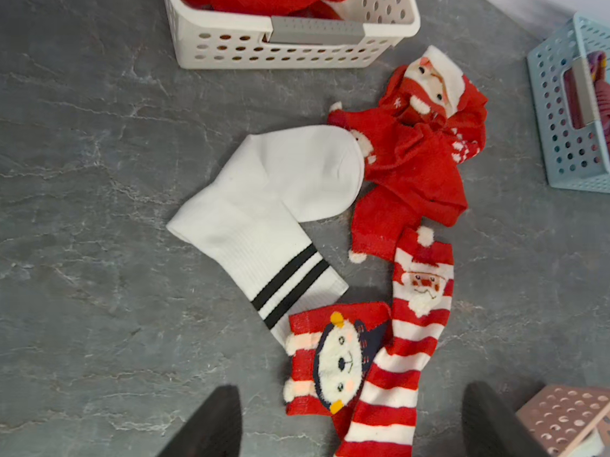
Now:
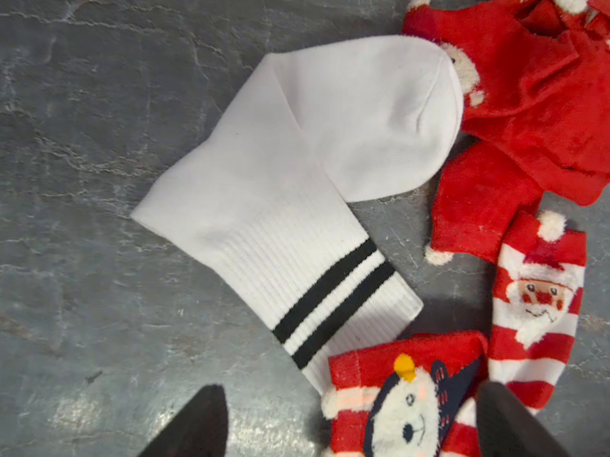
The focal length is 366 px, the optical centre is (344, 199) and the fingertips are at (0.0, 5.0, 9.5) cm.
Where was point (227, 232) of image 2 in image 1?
[224, 237]
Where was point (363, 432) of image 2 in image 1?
[313, 364]
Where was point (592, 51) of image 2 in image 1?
[431, 133]
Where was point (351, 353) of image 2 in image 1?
[303, 312]
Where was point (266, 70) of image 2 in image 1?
[247, 143]
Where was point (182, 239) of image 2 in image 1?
[196, 240]
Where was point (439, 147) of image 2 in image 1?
[351, 188]
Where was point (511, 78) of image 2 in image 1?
[391, 148]
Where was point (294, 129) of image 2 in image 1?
[264, 177]
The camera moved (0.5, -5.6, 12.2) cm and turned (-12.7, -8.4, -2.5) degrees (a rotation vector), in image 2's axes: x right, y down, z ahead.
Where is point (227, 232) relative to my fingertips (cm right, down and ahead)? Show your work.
In image 1: (224, 237)
Lens distortion: small
Corrected for the turn = (224, 237) rotated by (12.7, 8.4, 2.5) degrees = (281, 152)
Parallax in y = 152 - 232 = -80 px
Pixels from centre = 152 - 199 = -47 px
Depth = (focal length * move down - pixels from centre * move ahead) / parallax = (366 * (-5.6) - (-47) * 12.2) / (-80) = (-2049.6 - (-573.4)) / (-80) = -1476.2 / (-80) = 18.5 cm
Right of the camera = (x - centre x) * depth / focal length = (227 - 344) * 18.5 / 366 = -5.9 cm
Down from the camera = (y - centre y) * depth / focal length = (232 - 199) * 18.5 / 366 = 1.7 cm
From the fingertips = (right, down, depth) - fingertips = (-5.9, 1.7, 18.5) - (0.0, 5.0, 9.5) = (-5.9, -3.3, 9.0) cm
Between the fingers? no
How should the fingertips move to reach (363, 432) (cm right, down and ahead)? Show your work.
In image 1: (313, 364)
Lens distortion: small
Corrected for the turn = (313, 364) rotated by (12.7, 8.4, 2.5) degrees = (362, 273)
Parallax in y = 273 - 432 = -159 px
Pixels from centre = 273 - 199 = 74 px
Depth = (focal length * move down - pixels from centre * move ahead) / parallax = (366 * (-5.6) - 74 * 12.2) / (-159) = (-2049.6 - 902.8) / (-159) = -2952.4 / (-159) = 18.6 cm
Right of the camera ~ 1.0 cm
Down from the camera ~ 11.1 cm
From the fingertips = (right, down, depth) - fingertips = (1.0, 11.1, 18.6) - (0.0, 5.0, 9.5) = (1.0, 6.1, 9.1) cm
Between the fingers? no
